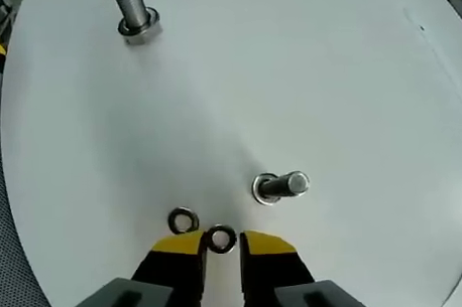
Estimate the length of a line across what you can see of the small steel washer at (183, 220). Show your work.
True span ≈ 2.0 cm
Edges: (167, 220), (198, 220)
Apparent span = 198 - 167 = 31 px
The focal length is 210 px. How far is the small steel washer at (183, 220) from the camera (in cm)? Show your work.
Depth = focal length × true span / apparent span = 210 × 2.0 / 31 = 13.5 cm
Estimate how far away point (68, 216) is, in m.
0.130
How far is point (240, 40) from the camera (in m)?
0.164
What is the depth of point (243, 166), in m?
0.137
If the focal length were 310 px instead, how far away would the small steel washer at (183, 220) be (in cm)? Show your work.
Depth = focal length × true span / apparent span = 310 × 2.0 / 31 = 20.0 cm
